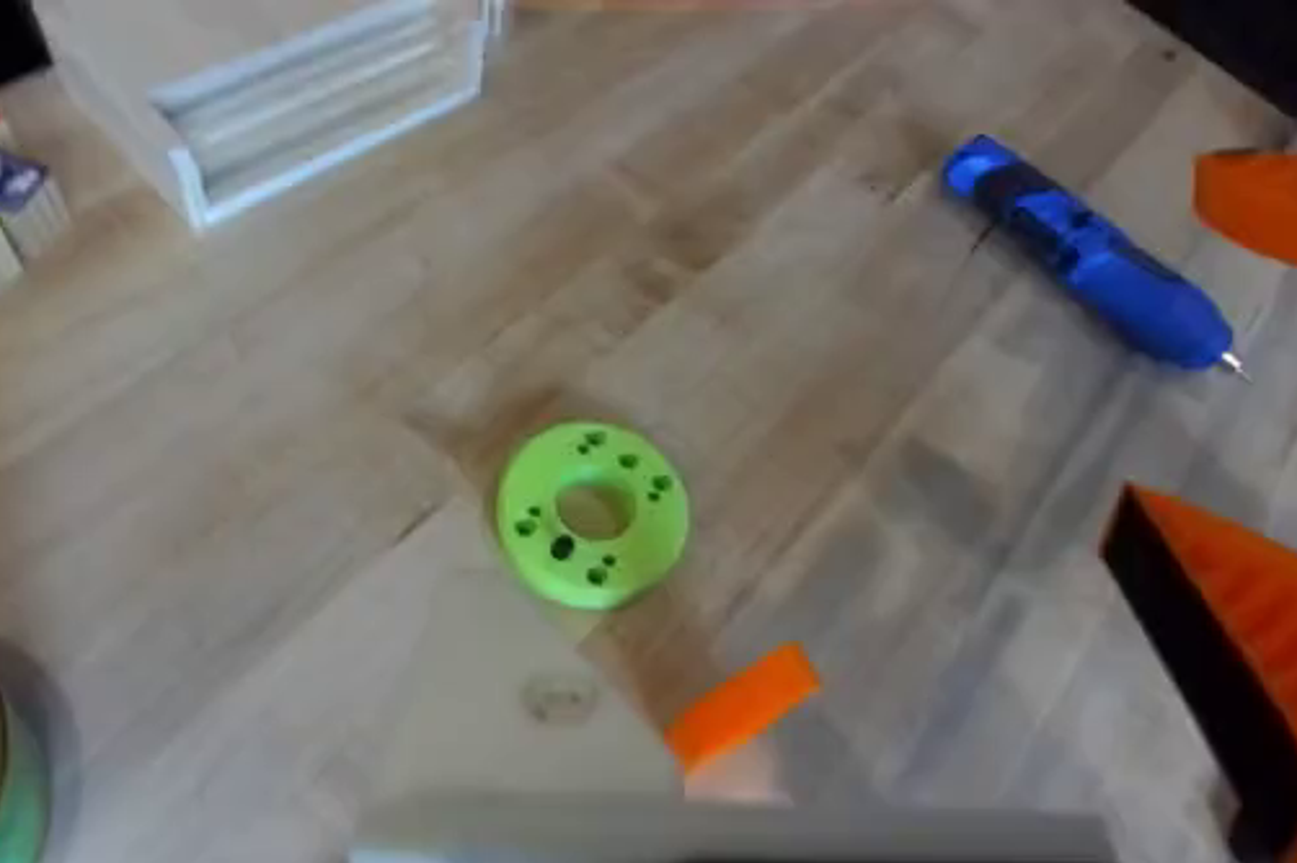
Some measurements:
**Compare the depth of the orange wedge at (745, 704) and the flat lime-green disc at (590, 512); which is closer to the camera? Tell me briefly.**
Going with the orange wedge.

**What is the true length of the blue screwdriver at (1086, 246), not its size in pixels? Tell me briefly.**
Looks like 23.4 centimeters.

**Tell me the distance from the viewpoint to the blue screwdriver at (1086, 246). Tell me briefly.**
Depth: 58.1 centimeters.

